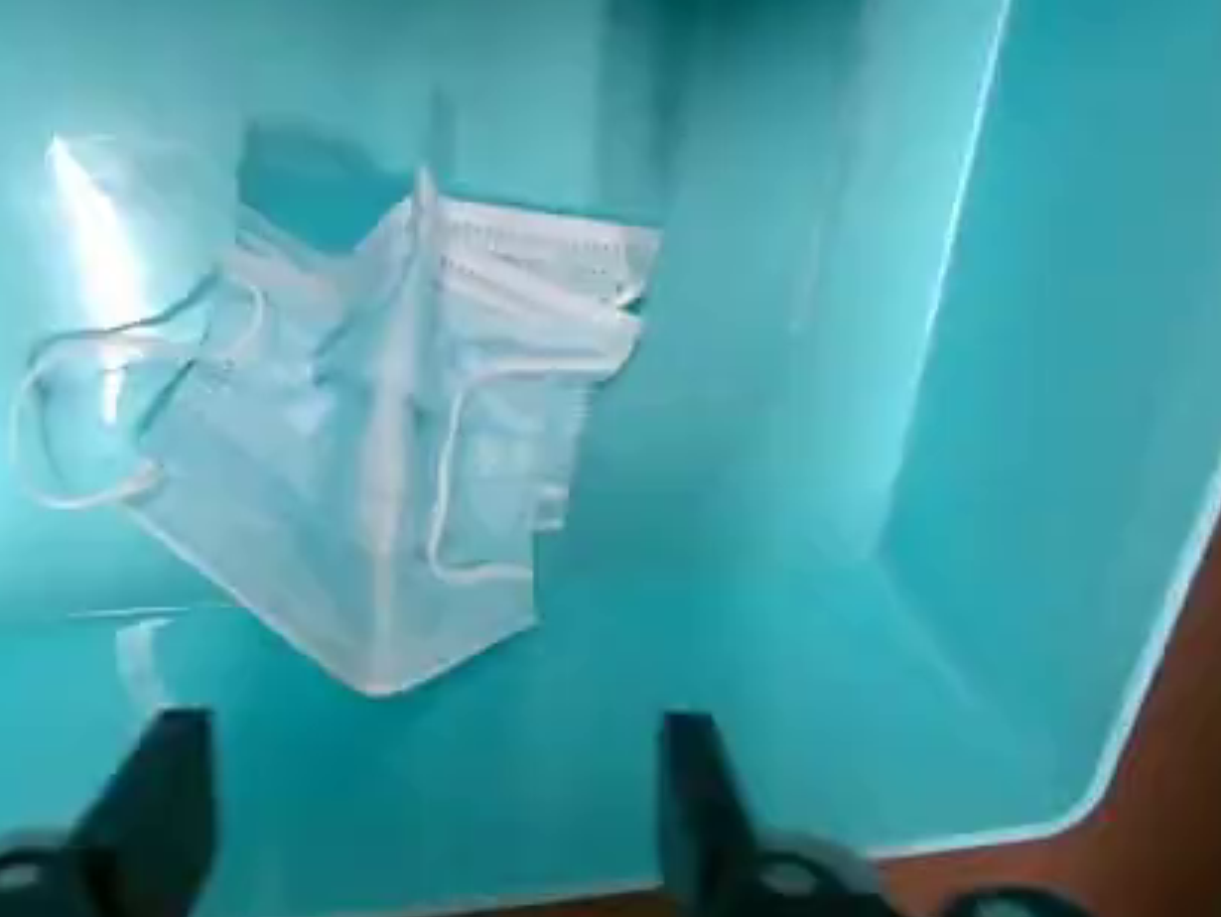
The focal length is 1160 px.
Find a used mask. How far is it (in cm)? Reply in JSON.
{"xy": [394, 412], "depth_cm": 25.6}
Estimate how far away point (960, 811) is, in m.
0.28
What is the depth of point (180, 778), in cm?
13.3
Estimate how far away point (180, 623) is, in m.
0.32
